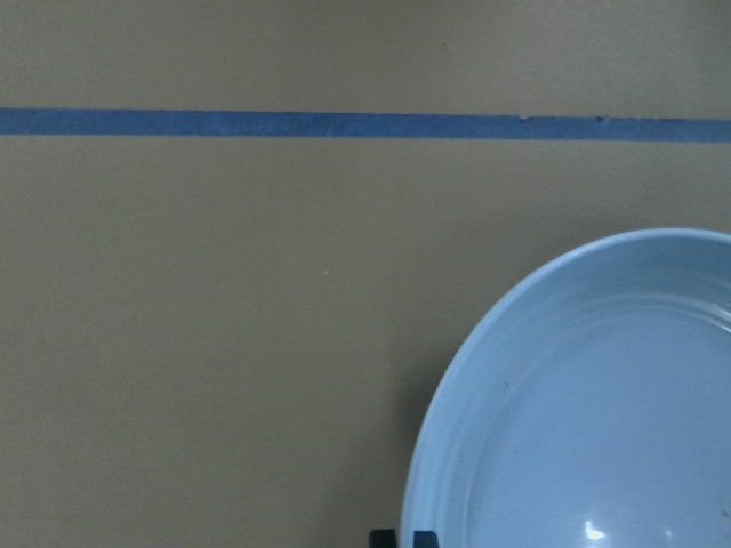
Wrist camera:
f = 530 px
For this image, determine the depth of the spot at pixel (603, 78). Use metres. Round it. Around 0.21 metres.
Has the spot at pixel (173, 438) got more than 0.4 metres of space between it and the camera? No.
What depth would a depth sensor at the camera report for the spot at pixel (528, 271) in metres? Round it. Around 0.20 metres.
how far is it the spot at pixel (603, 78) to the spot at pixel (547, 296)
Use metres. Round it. Around 0.10 metres.
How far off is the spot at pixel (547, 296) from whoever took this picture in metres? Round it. Around 0.18 metres.
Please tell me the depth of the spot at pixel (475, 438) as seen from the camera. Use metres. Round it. Around 0.18 metres.
